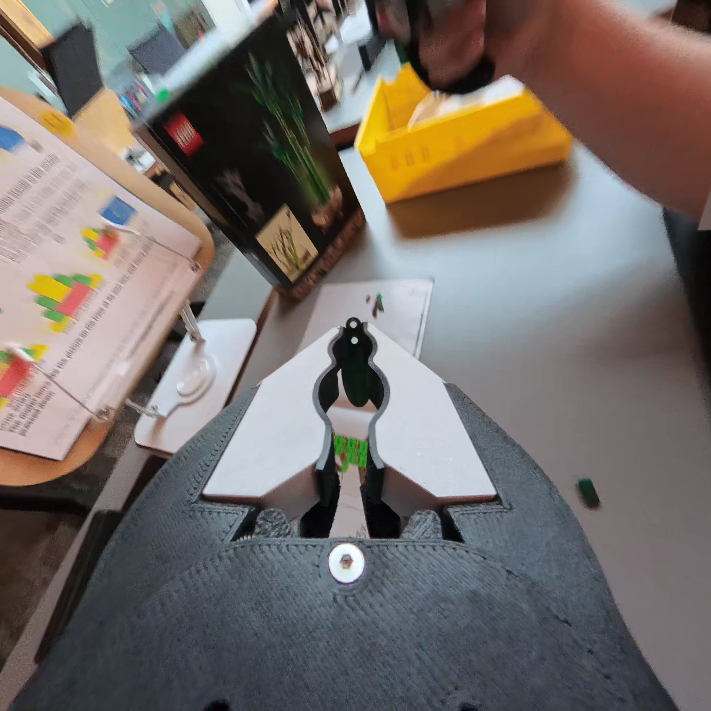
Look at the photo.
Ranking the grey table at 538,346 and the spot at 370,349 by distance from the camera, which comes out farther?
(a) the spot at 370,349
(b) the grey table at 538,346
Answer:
b
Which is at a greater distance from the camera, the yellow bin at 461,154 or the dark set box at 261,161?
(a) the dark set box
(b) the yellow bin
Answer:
b
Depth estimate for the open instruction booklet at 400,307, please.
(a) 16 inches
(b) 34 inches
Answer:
a
